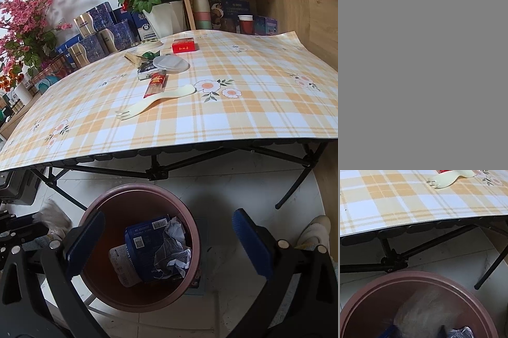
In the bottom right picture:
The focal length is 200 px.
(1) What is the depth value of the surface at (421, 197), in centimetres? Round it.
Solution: Somewhere near 20 centimetres.
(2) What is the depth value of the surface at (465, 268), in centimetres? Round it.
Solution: Somewhere near 84 centimetres.
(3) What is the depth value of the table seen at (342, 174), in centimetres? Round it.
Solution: Somewhere near 20 centimetres.
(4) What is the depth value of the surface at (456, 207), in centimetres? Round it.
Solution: Somewhere near 21 centimetres.
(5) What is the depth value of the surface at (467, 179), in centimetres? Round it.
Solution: Somewhere near 27 centimetres.
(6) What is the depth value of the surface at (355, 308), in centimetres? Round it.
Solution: Somewhere near 27 centimetres.
